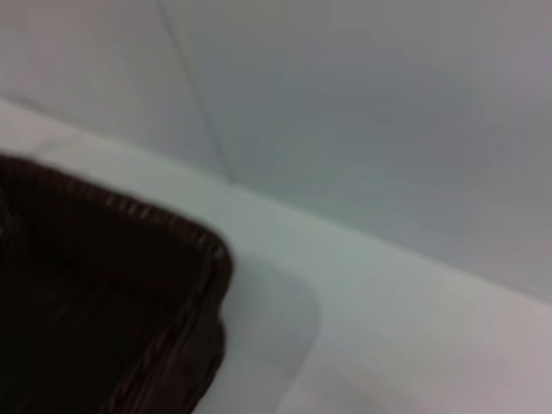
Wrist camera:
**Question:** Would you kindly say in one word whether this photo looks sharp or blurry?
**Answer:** Blurry

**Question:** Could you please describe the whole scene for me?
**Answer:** A dark brown, open-topped container with a ridged rim sits at the left on a pale, nearly white surface, with a soft shadow to its right. Behind it is a plain light grey wall or panel with a thin seam running up it. The picture is blurry, and no gripper fingers can be clearly seen.

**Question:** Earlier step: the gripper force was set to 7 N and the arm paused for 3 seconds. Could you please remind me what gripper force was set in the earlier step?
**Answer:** The gripper force was set to 7 N.

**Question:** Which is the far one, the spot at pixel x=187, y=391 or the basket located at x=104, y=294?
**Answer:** The basket located at x=104, y=294.

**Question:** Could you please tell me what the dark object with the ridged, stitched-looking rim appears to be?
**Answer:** A basket or open box

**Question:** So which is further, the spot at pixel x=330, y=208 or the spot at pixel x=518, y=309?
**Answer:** The spot at pixel x=330, y=208.

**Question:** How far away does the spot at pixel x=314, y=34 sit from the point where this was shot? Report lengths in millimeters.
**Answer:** About 279 mm.

